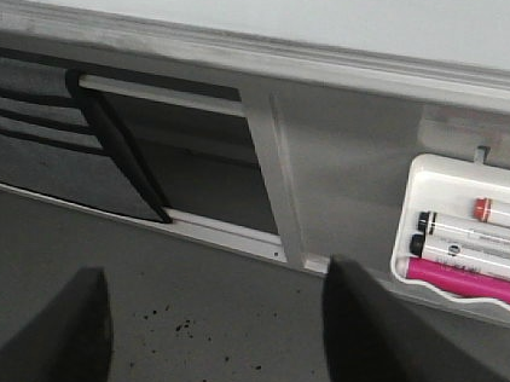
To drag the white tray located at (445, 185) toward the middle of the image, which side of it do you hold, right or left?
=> left
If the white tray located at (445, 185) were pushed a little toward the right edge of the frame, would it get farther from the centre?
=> yes
